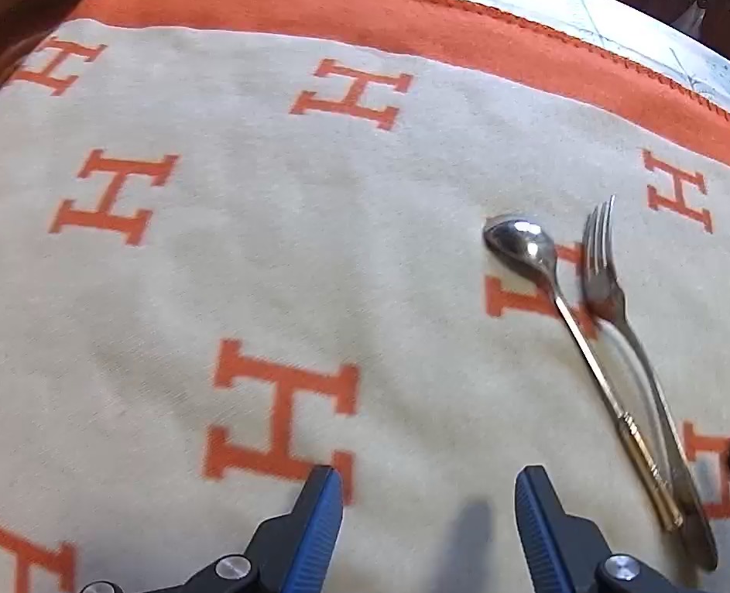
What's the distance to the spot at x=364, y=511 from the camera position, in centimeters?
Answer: 12.5
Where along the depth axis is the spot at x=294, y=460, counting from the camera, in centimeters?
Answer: 13.0
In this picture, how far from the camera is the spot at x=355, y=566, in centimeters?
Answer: 11.8
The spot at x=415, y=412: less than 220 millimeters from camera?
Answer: yep
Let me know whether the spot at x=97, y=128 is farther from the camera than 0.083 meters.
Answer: yep
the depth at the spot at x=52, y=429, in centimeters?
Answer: 12.4
